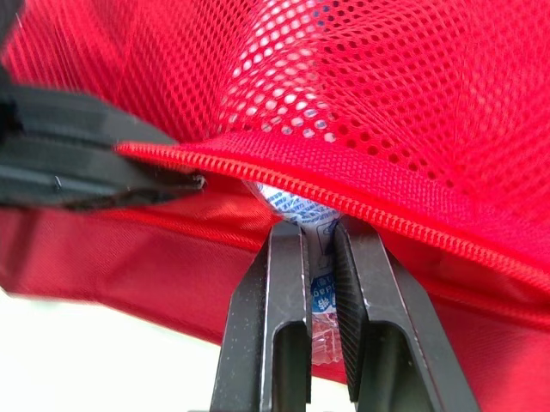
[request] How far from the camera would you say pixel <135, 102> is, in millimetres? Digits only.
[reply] 141
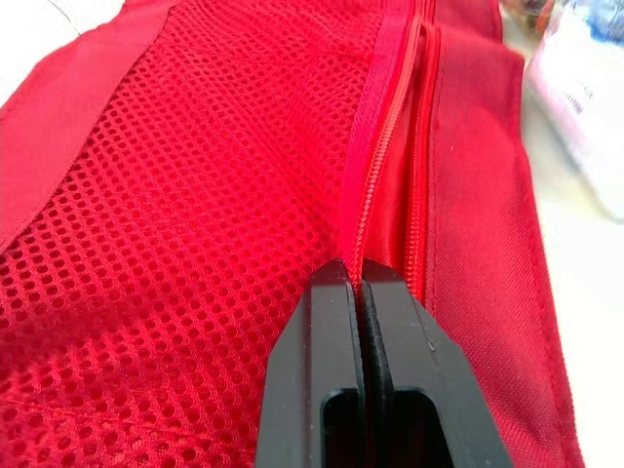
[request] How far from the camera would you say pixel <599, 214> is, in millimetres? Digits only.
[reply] 117
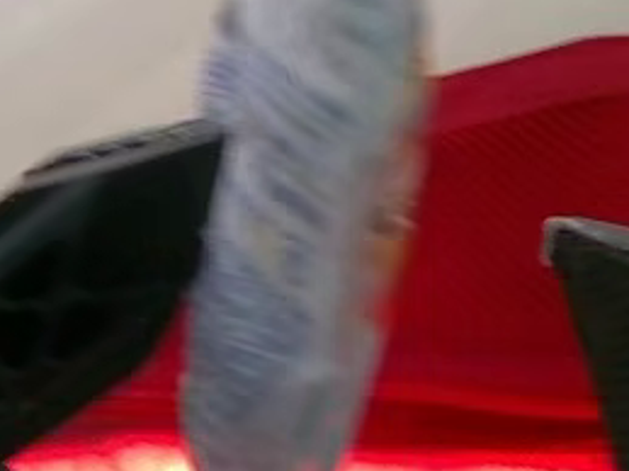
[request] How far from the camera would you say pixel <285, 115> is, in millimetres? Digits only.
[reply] 133
